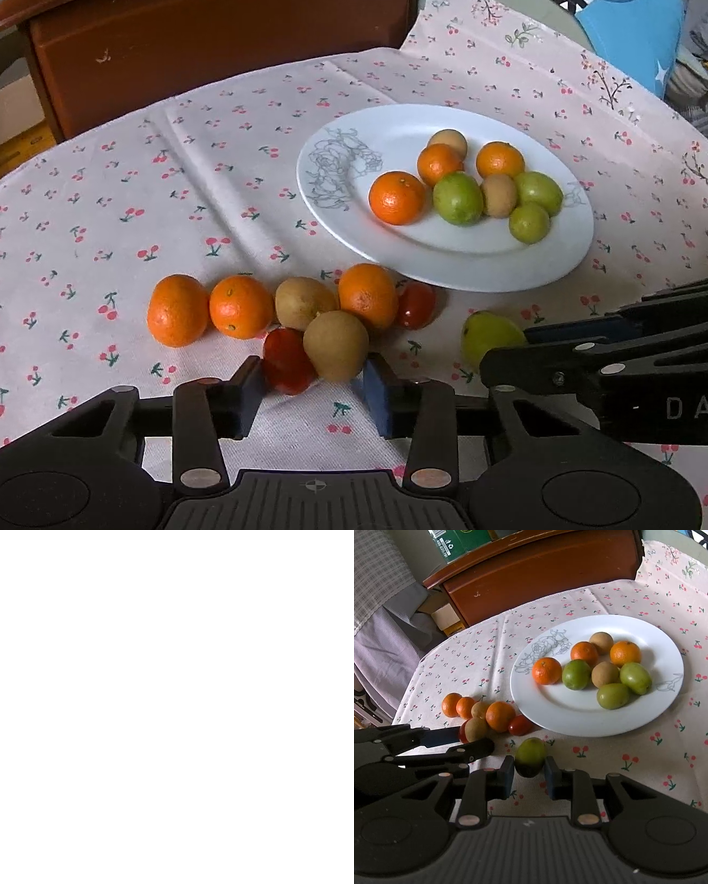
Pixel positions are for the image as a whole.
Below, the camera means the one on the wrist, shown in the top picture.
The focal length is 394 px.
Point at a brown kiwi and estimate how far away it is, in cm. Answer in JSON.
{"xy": [335, 345], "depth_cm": 14.5}
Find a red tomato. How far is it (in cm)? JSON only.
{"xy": [287, 360], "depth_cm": 15.0}
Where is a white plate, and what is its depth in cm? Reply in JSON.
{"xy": [575, 248], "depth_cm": 19.4}
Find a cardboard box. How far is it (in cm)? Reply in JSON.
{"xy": [0, 127], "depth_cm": 34.6}
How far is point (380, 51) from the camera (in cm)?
41.4
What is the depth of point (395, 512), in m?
0.049
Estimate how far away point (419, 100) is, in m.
0.342
